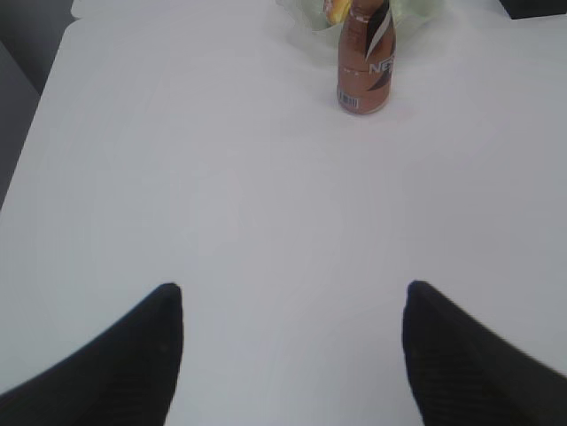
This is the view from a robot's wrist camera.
end effector to the bottle located at [367, 44] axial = 335 mm
Up/down to aim the jaws at the bottle located at [367, 44] (camera frame) = up
gripper lateral delta to the bottle located at [367, 44] = 74 mm right
